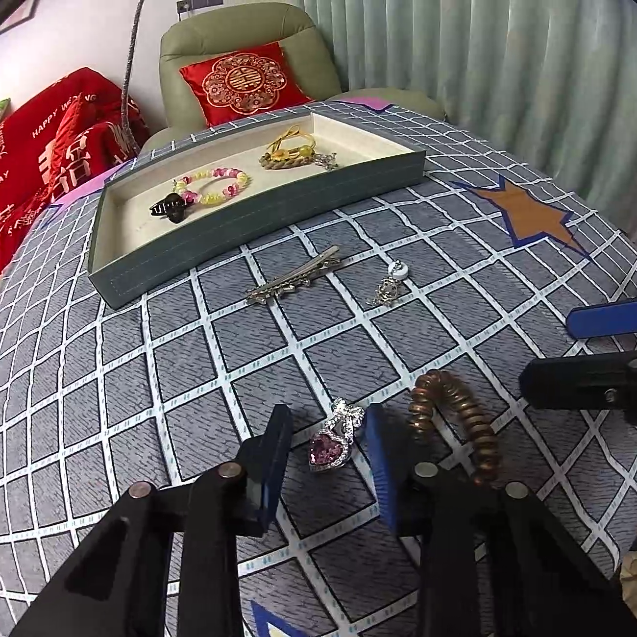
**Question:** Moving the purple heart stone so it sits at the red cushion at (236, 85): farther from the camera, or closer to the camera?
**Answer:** Farther

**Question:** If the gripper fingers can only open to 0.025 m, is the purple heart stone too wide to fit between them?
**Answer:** No

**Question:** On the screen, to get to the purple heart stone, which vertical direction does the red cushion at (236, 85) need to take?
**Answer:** Down

